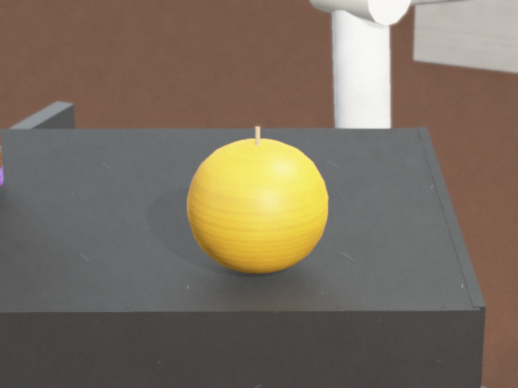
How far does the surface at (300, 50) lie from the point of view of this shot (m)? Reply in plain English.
The surface at (300, 50) sits about 4.76 meters away.
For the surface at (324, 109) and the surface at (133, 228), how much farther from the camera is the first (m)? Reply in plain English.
By about 3.30 meters.
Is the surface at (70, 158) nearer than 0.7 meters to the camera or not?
no
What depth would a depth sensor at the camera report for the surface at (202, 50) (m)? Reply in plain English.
Roughly 4.76 meters.
